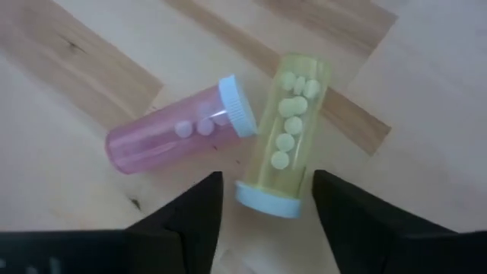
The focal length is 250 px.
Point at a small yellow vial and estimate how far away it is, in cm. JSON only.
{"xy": [310, 71], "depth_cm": 10.5}
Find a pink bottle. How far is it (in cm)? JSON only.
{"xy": [134, 144], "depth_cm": 11.1}
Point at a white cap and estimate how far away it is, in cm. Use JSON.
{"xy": [281, 206], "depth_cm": 8.3}
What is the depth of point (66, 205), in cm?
12.2
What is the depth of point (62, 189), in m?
0.123
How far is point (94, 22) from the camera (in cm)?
12.6
